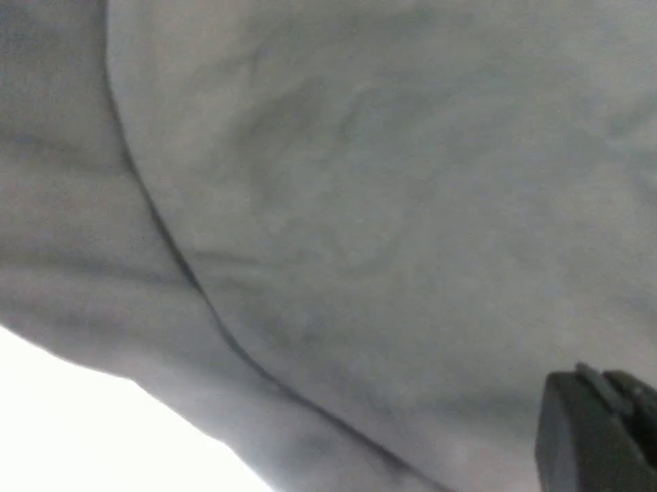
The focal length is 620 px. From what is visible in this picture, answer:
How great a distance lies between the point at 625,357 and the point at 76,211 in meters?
0.202

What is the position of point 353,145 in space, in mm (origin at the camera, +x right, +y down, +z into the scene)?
(9, -38, 233)

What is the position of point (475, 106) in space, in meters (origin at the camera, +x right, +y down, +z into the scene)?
(0.056, -0.053, 0.235)

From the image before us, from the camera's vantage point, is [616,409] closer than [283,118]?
Yes

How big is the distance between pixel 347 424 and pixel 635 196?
0.441 ft

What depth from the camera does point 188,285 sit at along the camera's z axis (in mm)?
223

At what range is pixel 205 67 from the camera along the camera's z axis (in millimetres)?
240

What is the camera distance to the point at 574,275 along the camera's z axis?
0.220 metres

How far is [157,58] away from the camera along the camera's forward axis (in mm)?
241

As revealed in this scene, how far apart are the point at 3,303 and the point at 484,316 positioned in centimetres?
16.8

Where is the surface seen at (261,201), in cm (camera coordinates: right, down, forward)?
(-2.4, -1.6, 22.8)

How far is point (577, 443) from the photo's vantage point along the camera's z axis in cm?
8.5

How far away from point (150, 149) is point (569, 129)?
6.16 inches

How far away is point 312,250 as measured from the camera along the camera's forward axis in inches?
8.81

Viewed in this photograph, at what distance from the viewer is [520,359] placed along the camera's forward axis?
0.214 m

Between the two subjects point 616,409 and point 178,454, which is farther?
point 178,454

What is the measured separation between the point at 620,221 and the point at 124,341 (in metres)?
0.182

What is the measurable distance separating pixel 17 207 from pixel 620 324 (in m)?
0.219

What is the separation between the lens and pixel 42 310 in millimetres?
221

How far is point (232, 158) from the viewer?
232 mm

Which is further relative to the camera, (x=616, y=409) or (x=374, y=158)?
(x=374, y=158)
